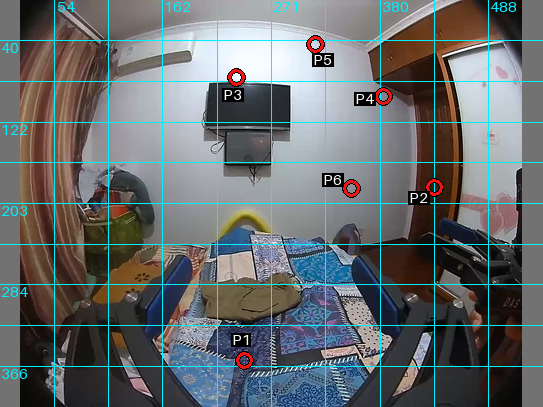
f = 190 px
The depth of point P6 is 1.86 m.
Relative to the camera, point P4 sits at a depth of 1.75 m.
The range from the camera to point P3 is 1.46 m.
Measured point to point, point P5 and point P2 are 2.08 m apart.
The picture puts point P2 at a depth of 1.63 m.
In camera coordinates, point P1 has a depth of 0.34 m.
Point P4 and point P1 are 2.57 m apart.
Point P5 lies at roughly 1.51 m from the camera.
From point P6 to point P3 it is 1.56 m.
